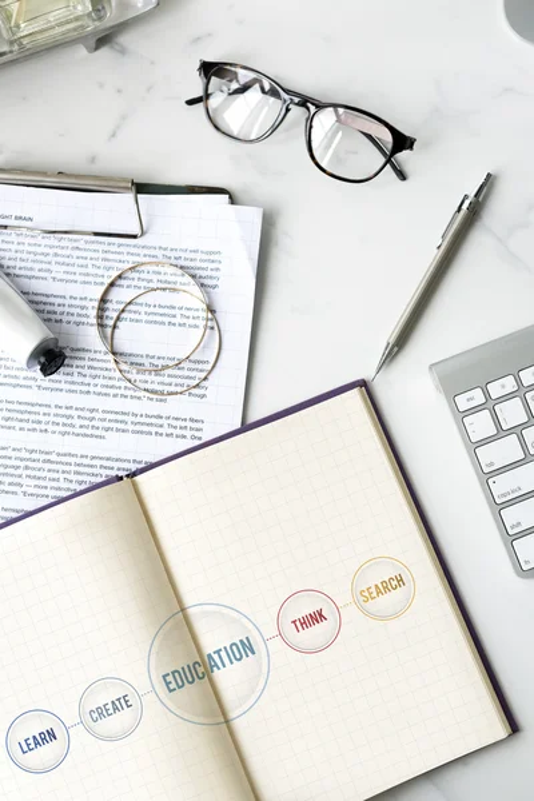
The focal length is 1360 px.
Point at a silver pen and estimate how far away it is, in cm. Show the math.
Position in the image: (435, 271)
Opposite edges: (374, 378), (489, 172)
Size in the image = sqrt((489 - 374)^2 + (378 - 172)^2) = 236 px
Actual size: about 14.5 cm
Depth = focal length * actual size / size in the image = 1360 * 14.5 / 236 = 83.6 cm
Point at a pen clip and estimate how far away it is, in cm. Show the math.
Position in the image: (451, 220)
Opposite edges: (438, 248), (466, 195)
Size in the image = sqrt((466 - 438)^2 + (248 - 195)^2) = 60 px
Actual size: about 3.7 cm
Depth = focal length * actual size / size in the image = 1360 * 3.7 / 60 = 83.9 cm
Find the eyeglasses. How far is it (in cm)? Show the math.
Position in the image: (325, 123)
Opposite edges: (202, 80), (405, 174)
Size in the image = sqrt((405 - 202)^2 + (174 - 80)^2) = 224 px
Actual size: about 13.9 cm
Depth = focal length * actual size / size in the image = 1360 * 13.9 / 224 = 84.4 cm
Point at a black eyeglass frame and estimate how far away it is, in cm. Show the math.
Position in the image: (311, 111)
Opposite edges: (202, 82), (413, 148)
Size in the image = sqrt((413 - 202)^2 + (148 - 82)^2) = 221 px
Actual size: about 13.6 cm
Depth = focal length * actual size / size in the image = 1360 * 13.6 / 221 = 83.7 cm
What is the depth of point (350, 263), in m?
0.845
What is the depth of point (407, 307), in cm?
83.9
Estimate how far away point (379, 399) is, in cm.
84.4
